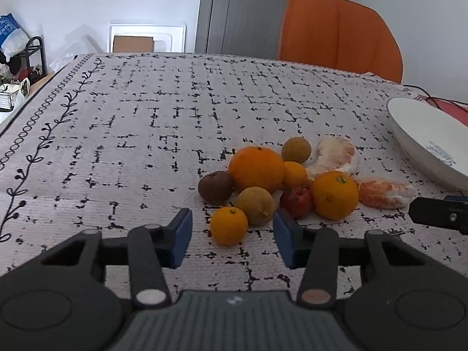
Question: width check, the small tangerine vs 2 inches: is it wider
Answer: Nope

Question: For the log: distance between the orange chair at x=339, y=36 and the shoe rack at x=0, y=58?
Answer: 72 inches

